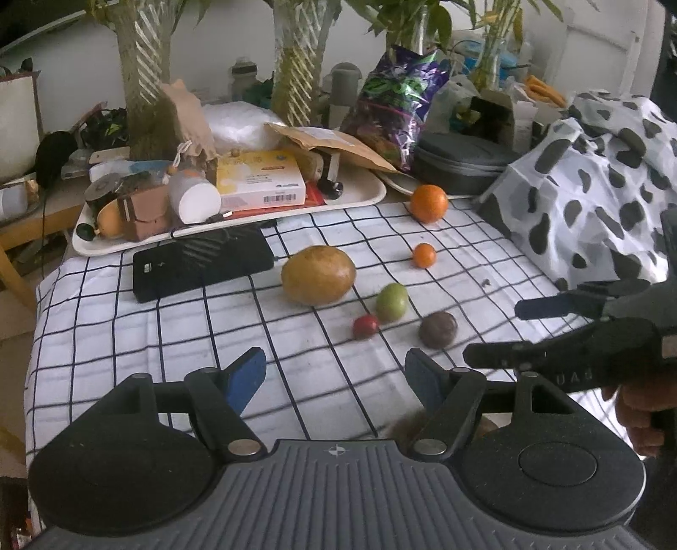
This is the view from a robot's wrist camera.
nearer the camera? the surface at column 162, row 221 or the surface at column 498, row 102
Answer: surface at column 162, row 221
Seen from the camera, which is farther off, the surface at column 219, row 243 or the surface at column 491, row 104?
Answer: surface at column 491, row 104
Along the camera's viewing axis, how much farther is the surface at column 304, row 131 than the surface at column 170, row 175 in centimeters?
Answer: 8.3
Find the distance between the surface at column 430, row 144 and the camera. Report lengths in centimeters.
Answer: 44.0
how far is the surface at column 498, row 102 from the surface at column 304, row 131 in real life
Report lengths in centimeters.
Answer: 42.6
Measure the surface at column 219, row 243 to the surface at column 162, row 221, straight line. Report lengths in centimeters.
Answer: 7.5
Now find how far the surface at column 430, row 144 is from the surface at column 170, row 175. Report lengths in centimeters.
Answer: 37.2
